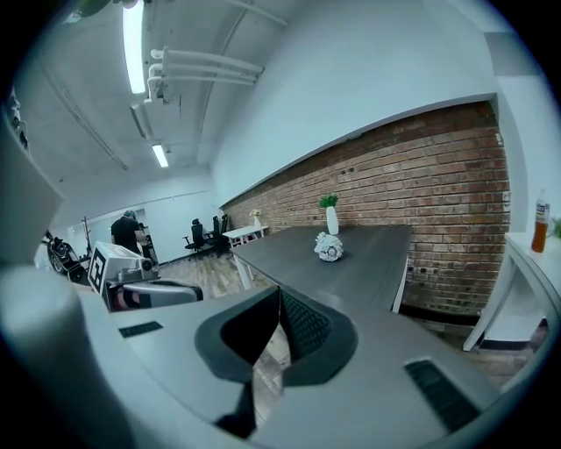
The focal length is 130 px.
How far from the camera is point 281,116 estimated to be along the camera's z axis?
45.22 inches

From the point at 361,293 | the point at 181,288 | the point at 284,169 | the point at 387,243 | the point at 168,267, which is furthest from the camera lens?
the point at 168,267

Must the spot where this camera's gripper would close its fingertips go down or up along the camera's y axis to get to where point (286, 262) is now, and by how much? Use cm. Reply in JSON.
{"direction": "down", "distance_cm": 16.4}

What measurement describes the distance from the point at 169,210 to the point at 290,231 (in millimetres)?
4379

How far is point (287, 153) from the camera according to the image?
122.8cm

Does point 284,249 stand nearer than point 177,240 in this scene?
Yes

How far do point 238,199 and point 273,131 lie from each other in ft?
6.337

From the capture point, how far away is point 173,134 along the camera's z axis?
2.229 meters

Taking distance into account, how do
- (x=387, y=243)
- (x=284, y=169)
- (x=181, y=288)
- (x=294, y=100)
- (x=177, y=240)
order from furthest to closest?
(x=177, y=240)
(x=284, y=169)
(x=294, y=100)
(x=387, y=243)
(x=181, y=288)

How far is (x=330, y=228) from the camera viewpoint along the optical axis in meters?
0.943

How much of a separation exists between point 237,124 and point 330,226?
228.9cm

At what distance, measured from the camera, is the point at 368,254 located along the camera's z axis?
52.3 cm

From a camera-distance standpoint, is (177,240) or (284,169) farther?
(177,240)

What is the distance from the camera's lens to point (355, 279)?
15.66 inches

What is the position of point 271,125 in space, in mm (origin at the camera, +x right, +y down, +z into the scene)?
(-105, -1080, 1305)

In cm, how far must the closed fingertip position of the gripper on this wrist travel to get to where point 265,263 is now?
64.2

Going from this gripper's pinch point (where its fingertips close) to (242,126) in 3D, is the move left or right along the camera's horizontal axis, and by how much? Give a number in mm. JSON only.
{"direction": "left", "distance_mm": 607}

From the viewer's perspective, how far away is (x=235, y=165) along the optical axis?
7.678 feet

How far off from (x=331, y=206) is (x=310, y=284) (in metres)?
0.632

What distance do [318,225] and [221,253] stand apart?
3415 mm

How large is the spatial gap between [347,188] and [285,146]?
28.99 inches

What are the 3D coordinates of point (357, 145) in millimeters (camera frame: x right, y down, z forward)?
(569, -565, 822)

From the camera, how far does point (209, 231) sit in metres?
4.260

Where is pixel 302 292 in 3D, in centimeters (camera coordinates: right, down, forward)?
(7.5, 24.0, 41.0)

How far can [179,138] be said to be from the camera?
8.093ft

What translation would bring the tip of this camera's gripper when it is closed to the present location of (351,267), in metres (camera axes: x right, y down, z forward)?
(0.293, 0.131, 0.371)

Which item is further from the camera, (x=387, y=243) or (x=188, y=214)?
(x=188, y=214)
